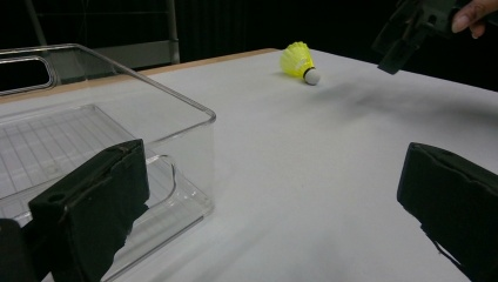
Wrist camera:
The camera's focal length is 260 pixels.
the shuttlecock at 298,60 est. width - 2.2 inches
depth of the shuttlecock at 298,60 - 18.0 inches
